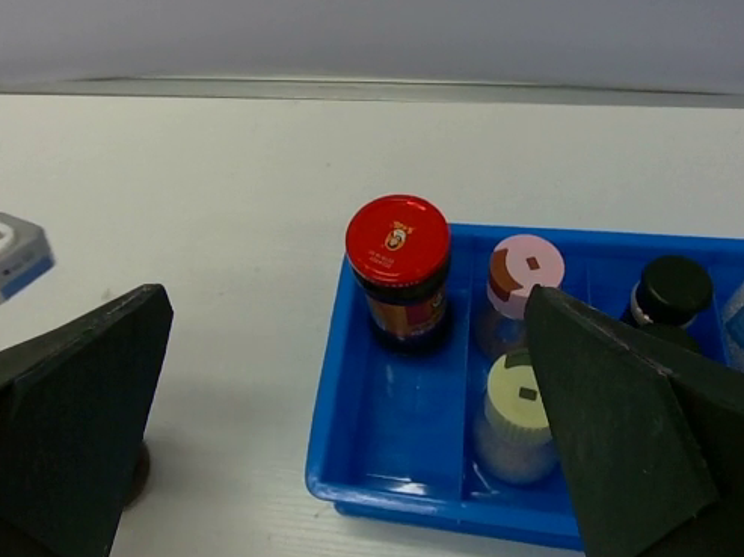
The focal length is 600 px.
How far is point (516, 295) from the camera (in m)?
0.368
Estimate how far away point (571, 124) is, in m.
0.583
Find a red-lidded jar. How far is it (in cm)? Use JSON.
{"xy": [397, 239], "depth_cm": 37.1}
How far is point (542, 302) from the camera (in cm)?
13.5
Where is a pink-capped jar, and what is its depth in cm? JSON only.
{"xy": [524, 261], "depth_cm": 37.9}
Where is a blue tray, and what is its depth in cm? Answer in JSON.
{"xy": [390, 446], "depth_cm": 42.9}
